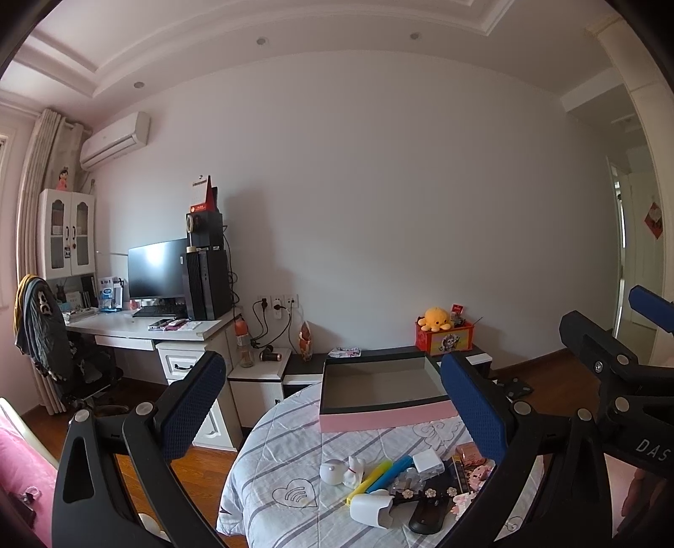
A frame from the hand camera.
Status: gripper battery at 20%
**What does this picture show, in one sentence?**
It shows a wide-angle view of a home room with a computer desk and a cloth-covered surface scattered with small objects, framed by black and blue gripper parts.

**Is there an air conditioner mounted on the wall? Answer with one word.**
Yes

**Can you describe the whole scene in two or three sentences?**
A room with pale walls and a wooden floor has a white desk on the left, holding a computer screen and a black tower, with an air conditioner mounted above. In front is a round surface with a striped, quilted cover, holding an open box and a jumble of small items. Dark gripper jaws with blue pads reach in from the lower edge of the view.

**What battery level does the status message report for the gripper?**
The gripper battery is at 20%.

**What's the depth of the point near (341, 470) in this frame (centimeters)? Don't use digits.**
thirty centimetres

